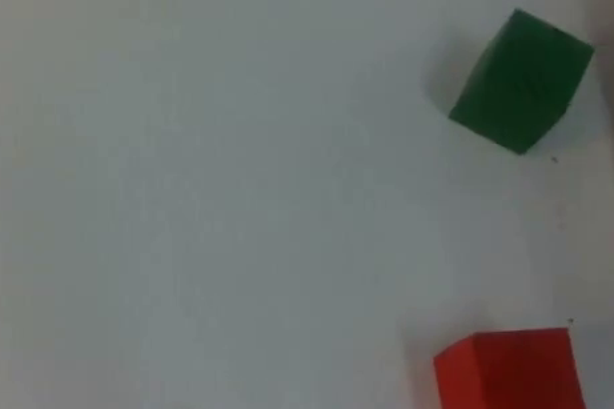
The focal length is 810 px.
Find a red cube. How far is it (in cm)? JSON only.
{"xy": [508, 387], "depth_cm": 38.1}
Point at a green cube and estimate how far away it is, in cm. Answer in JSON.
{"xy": [521, 77], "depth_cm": 44.3}
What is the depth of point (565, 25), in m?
0.521
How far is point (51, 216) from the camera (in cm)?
43.8
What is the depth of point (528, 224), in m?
0.469
